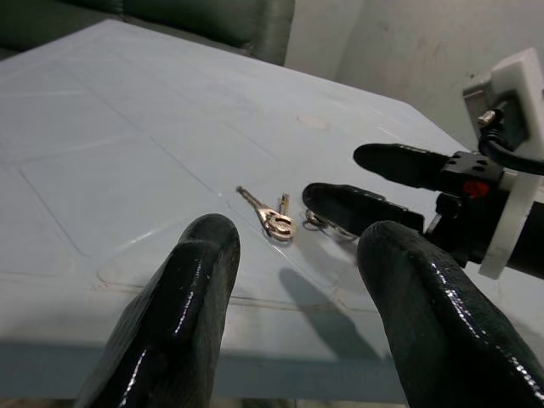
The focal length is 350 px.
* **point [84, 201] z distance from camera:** 9 inches
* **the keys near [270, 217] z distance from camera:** 10 inches
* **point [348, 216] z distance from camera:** 9 inches
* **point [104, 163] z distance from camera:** 11 inches
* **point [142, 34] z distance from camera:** 29 inches
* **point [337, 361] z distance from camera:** 7 inches
